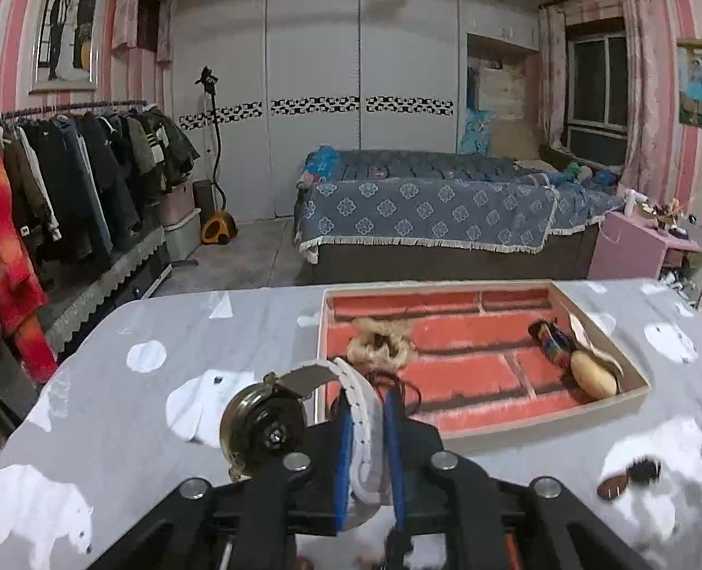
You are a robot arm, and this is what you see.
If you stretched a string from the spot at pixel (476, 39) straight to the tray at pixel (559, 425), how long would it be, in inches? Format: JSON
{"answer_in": 154.6}

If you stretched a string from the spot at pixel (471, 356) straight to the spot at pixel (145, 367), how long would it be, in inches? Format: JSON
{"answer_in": 14.9}

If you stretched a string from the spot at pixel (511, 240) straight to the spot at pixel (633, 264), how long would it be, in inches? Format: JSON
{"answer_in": 28.7}

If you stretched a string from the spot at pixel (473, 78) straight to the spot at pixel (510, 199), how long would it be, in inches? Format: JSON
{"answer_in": 95.4}

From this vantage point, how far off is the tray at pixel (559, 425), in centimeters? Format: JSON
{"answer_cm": 22.9}

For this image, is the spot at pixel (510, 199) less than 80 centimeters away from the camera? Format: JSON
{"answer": false}

